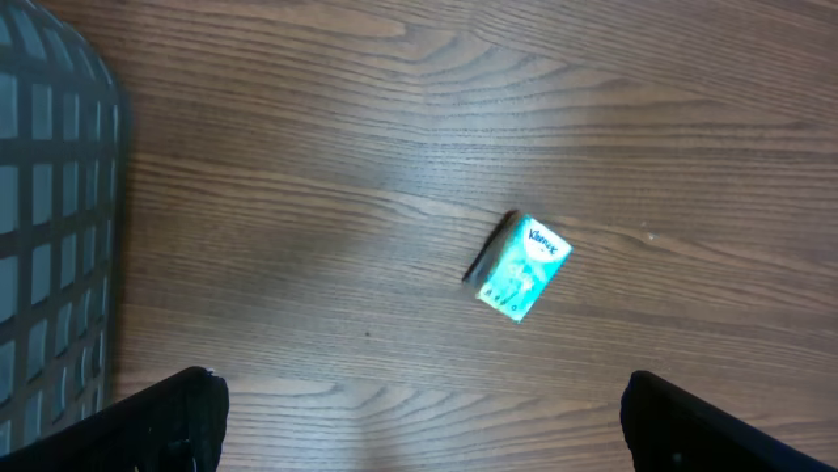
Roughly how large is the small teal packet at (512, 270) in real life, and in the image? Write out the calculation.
Actual size ~ 7.3 cm
Edges: (489, 304), (545, 226)
Size in the image = sqrt((545 - 489)**2 + (304 - 226)**2) = 96 px
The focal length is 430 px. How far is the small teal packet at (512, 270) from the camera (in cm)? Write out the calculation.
Depth = focal length * actual size / size in the image = 430 * 7.3 / 96 = 32.7 cm
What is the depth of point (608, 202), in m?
0.358
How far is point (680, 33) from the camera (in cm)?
34.1
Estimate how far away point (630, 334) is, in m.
0.386
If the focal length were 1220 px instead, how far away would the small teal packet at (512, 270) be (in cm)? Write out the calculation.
Depth = focal length * actual size / size in the image = 1220 * 7.3 / 96 = 92.8 cm
